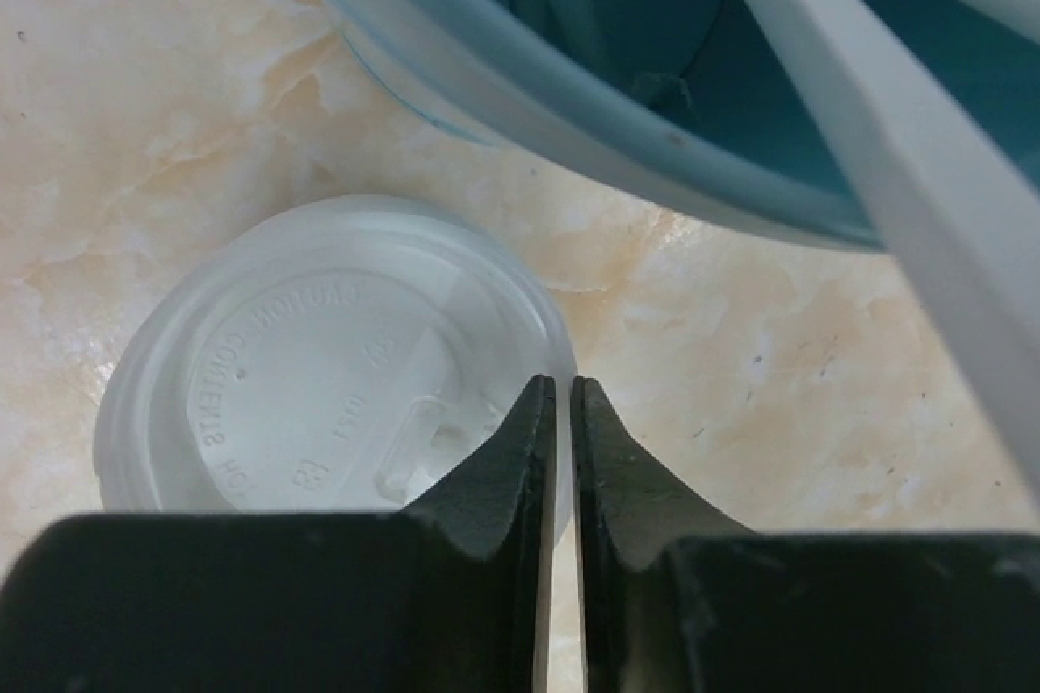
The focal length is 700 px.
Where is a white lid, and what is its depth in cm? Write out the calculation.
Location: (331, 362)
Edges: (123, 356), (571, 350)
Size in pixels = √((571 - 123)² + (356 - 350)²) = 448 px
True size ≈ 9.4 cm
Distance from the camera = focal length · true size / size in pixels = 700 · 9.4 / 448 = 14.7 cm
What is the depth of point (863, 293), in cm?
22.1
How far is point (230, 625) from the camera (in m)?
0.030
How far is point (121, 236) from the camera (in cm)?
16.9
